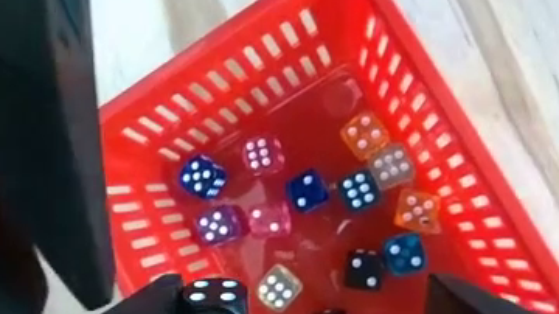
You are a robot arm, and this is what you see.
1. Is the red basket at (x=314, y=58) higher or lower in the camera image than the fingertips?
Higher
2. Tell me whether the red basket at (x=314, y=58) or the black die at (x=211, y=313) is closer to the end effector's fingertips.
The black die
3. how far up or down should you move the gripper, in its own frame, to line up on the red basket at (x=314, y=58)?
0.041 m up
